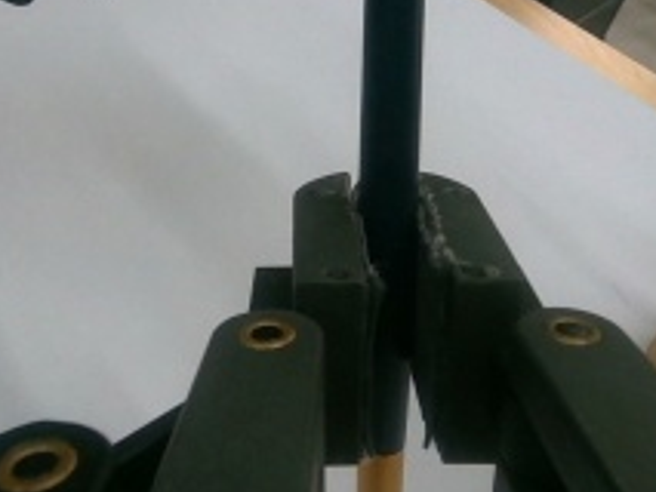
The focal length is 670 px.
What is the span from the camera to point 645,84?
0.432 m

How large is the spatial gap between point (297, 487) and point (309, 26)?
1.023ft

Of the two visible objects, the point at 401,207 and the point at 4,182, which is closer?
the point at 401,207

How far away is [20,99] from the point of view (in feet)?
0.798

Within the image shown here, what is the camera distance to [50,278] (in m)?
0.190

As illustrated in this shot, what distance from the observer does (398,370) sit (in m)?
0.099

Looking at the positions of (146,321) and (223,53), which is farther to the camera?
(223,53)

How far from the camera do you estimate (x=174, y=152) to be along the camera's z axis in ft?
0.794

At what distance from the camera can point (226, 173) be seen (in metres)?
0.241

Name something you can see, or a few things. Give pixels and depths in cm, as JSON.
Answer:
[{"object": "dark pencil", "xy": [389, 35], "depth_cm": 9.5}]

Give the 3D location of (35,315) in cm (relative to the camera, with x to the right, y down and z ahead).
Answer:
(-7.9, 1.9, 18.0)

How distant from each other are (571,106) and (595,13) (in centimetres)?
182.0

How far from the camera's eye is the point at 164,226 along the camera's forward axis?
0.707ft

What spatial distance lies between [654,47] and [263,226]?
8.529 feet

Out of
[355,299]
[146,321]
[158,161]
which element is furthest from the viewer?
[158,161]

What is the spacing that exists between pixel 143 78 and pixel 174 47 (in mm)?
30

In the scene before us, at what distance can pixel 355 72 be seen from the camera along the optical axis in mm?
314

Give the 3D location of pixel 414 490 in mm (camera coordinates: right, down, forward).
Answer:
(22, 62, 169)
